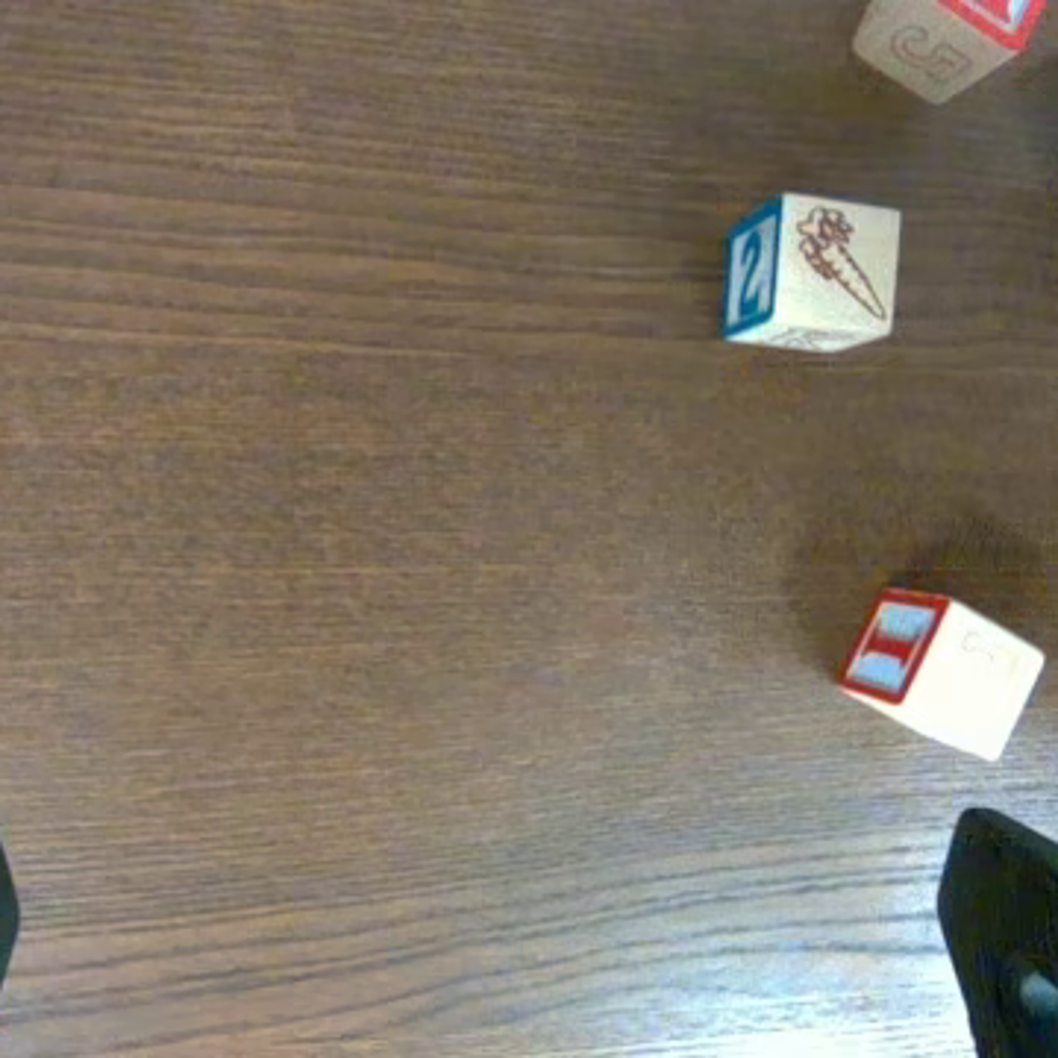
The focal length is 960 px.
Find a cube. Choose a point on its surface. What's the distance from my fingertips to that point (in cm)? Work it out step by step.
Where the fingertips would meet: pixel (474, 869), depth ≈ 9.5 cm
Cube: pixel (941, 671), depth ≈ 23.0 cm
Ahead = object depth - fingertip depth = 23.0 - 9.5 = 13.5 cm
Right of the fingertips ≈ 11.2 cm
Down from the fingertips ≈ 0.0 cm
Straight-line distance = √(ahead² + right² + down²) = √(13.5² + 11.2² + 0.0²) = 17.5 cm
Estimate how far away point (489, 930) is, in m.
0.242
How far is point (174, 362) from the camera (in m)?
0.226
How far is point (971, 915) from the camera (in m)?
0.091
